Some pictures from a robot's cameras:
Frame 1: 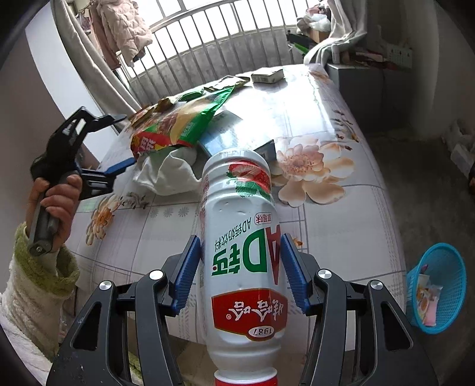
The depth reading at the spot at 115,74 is 40.8 inches.
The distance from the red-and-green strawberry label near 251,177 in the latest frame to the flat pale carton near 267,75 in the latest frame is 14.6 inches.
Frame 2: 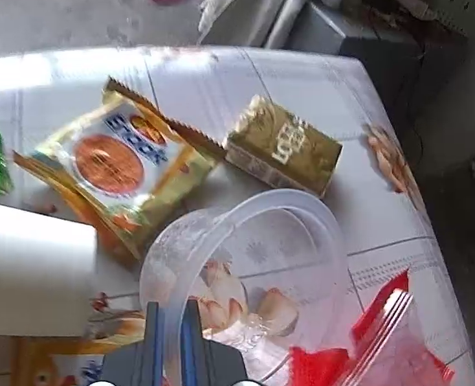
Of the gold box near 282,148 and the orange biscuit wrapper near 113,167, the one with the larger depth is the gold box.
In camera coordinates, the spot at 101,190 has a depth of 8.1 inches.
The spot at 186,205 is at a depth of 9.6 inches.
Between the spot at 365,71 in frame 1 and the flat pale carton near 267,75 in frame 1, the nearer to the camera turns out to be the flat pale carton near 267,75 in frame 1.
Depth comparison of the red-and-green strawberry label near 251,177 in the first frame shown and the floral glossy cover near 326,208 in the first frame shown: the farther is the floral glossy cover.
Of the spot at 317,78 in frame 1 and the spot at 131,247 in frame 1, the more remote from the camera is the spot at 317,78 in frame 1.
